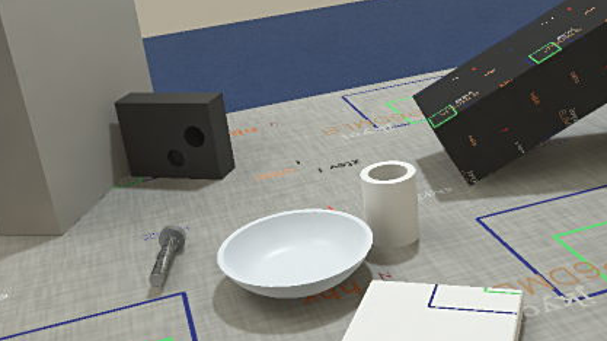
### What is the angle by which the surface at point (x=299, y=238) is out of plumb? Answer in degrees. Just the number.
49

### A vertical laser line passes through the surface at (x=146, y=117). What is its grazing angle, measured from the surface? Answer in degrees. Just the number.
0

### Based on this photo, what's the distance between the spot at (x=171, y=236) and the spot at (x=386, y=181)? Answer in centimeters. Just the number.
13.0

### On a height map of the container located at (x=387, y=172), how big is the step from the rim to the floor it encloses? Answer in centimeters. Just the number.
3.6

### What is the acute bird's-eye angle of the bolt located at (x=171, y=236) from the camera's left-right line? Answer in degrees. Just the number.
88

